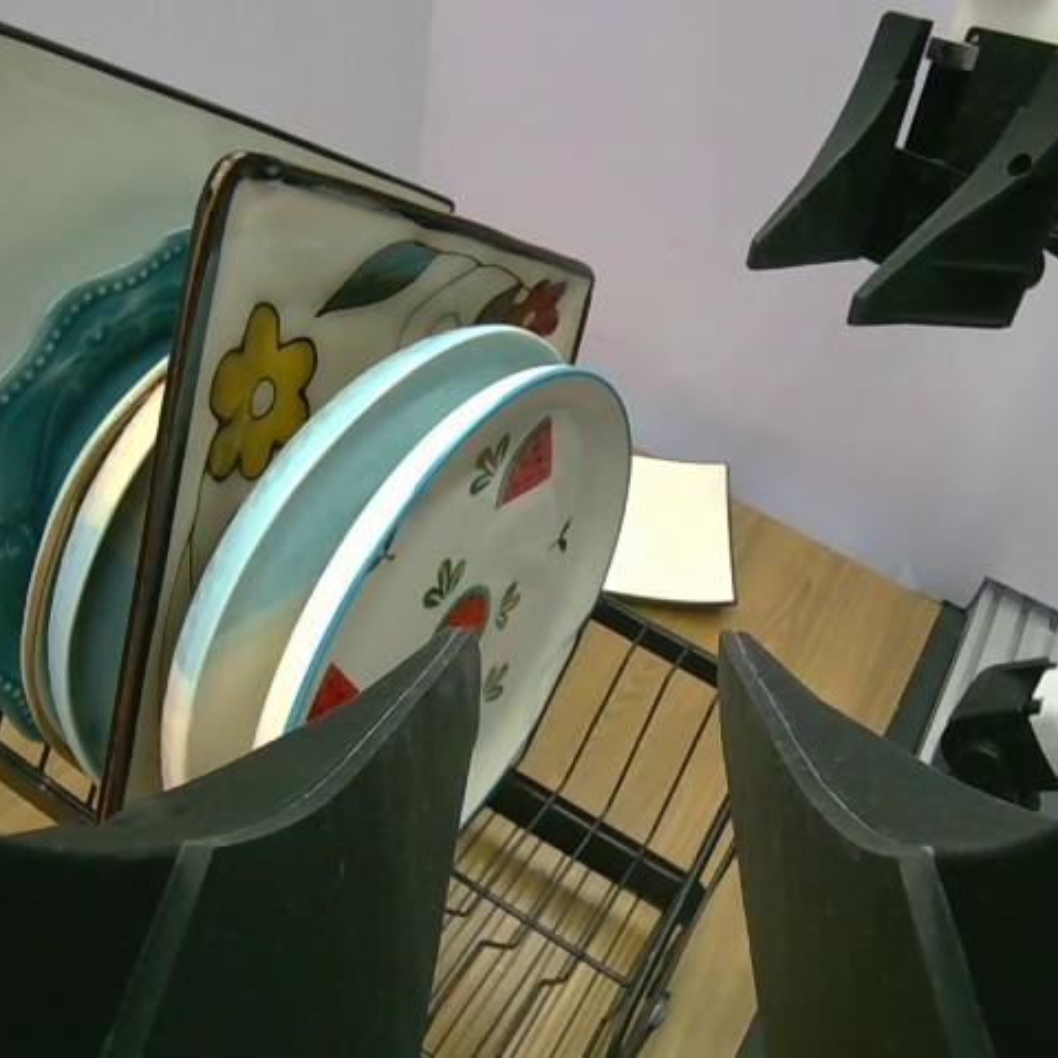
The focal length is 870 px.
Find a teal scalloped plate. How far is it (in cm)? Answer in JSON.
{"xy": [104, 331], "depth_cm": 25.5}
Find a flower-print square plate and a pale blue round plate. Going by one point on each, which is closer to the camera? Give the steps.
Flower-print square plate: pixel (65, 164), depth ≈ 23.8 cm
Pale blue round plate: pixel (270, 556), depth ≈ 21.1 cm
Compare the depths: 21.1 < 23.8
Closer: pale blue round plate
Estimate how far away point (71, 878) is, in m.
0.043
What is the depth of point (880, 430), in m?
0.857
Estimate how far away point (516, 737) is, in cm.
38.1
